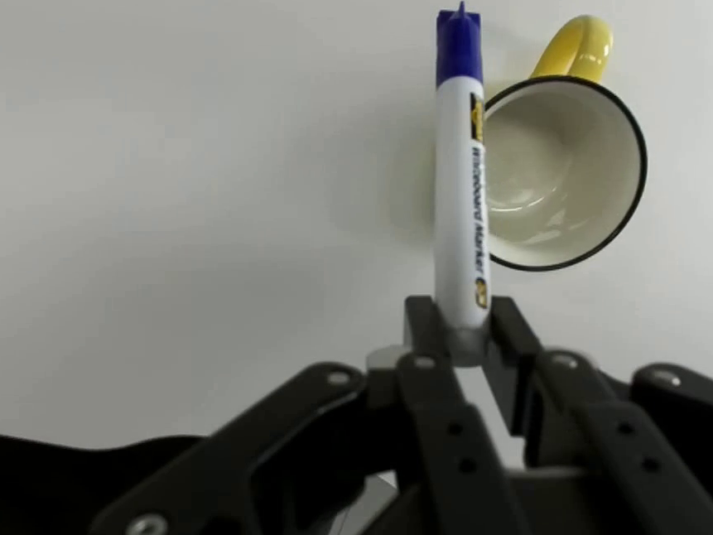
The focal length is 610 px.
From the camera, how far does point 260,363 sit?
0.429m

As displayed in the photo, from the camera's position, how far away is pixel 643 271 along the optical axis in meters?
0.412

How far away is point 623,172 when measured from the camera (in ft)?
0.982

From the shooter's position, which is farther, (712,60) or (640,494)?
(712,60)

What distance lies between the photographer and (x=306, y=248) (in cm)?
40.0

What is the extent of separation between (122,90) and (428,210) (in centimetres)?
20.0

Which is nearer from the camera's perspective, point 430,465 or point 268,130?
point 430,465

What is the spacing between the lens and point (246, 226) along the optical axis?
39.3 centimetres

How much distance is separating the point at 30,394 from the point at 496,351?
1.289 ft

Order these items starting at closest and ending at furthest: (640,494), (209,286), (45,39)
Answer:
(640,494) < (45,39) < (209,286)

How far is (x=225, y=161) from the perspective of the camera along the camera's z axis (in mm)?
378

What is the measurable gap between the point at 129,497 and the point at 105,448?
15.90 inches

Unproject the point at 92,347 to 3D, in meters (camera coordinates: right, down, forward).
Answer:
(-0.183, 0.055, 0.421)

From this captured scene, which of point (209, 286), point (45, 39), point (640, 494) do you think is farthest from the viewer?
point (209, 286)

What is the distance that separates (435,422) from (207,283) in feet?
1.074

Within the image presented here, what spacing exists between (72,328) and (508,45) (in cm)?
33.7

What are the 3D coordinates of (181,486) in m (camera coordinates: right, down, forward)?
(-0.026, 0.033, 0.091)

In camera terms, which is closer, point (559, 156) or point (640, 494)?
point (640, 494)

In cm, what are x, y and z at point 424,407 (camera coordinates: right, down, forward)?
(1.2, 2.4, 10.5)

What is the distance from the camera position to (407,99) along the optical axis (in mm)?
368

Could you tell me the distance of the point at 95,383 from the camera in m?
0.430

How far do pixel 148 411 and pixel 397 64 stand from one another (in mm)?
296

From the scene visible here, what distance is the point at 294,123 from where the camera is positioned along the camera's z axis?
37.1 cm
